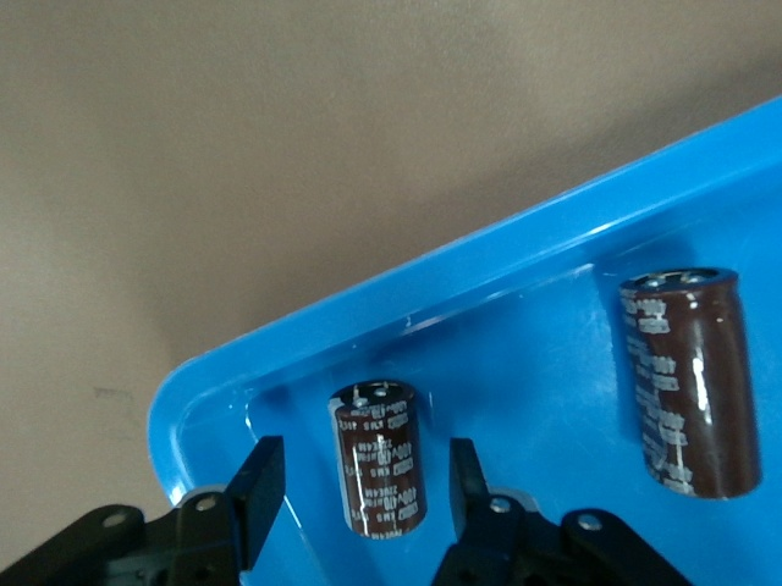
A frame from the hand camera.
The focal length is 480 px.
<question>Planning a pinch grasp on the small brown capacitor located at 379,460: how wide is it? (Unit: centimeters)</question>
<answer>~2.7 cm</answer>
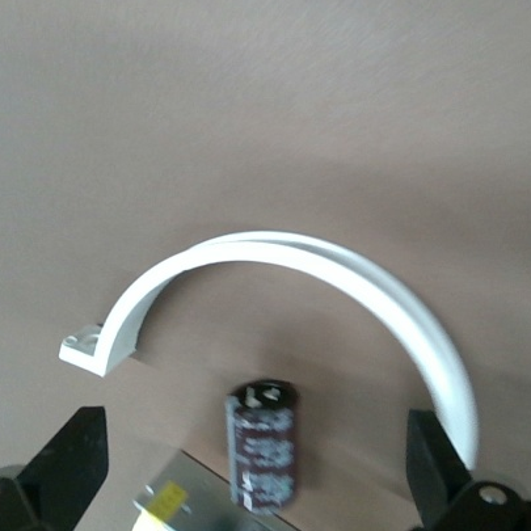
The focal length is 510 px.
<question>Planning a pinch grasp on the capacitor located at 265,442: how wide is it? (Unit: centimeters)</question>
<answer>~2.8 cm</answer>
